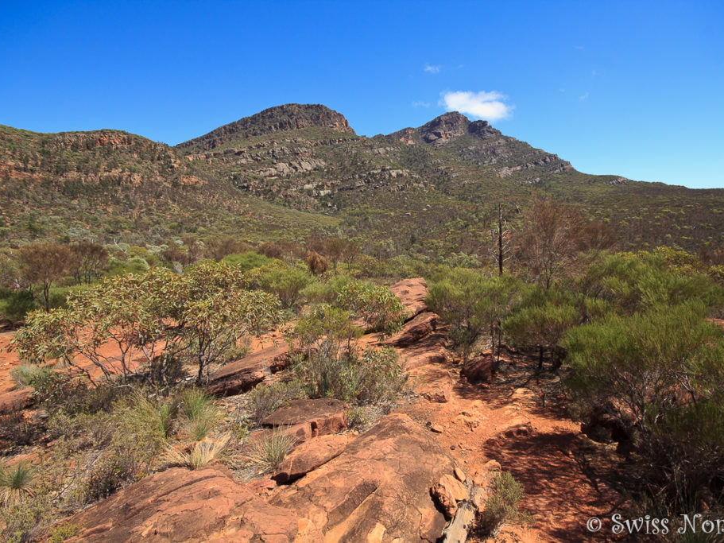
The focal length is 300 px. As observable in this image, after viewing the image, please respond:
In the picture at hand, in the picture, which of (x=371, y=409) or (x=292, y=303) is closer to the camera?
(x=371, y=409)

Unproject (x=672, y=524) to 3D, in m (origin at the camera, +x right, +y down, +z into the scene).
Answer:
(3.12, 2.53, 2.90)

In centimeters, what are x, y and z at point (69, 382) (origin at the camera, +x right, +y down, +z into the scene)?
(-642, 244, 704)

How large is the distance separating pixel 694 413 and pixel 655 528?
1349mm

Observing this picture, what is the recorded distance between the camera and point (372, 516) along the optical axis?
3.16 meters

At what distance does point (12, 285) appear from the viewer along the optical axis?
16997 millimetres

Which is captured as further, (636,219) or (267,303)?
(636,219)

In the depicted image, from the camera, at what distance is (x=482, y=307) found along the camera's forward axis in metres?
8.95

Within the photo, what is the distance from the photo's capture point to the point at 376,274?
23.1m

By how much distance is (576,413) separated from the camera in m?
5.76

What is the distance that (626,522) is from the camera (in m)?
3.32

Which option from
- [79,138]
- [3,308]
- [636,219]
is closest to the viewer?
[3,308]

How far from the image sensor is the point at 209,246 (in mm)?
29393

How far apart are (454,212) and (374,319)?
44355mm

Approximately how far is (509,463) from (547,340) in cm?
350

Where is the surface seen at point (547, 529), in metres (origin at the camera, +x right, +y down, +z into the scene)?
(2.19, 3.03, 3.49)

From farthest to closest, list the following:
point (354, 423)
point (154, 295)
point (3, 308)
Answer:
point (3, 308) → point (154, 295) → point (354, 423)

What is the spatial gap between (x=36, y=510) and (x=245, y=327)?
434cm

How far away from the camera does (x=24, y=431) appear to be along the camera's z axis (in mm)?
5709

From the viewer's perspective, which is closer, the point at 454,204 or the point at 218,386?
the point at 218,386

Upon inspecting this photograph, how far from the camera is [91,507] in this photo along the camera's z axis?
366 cm

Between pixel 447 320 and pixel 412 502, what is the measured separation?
7975mm

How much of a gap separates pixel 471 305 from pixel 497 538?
6958 millimetres
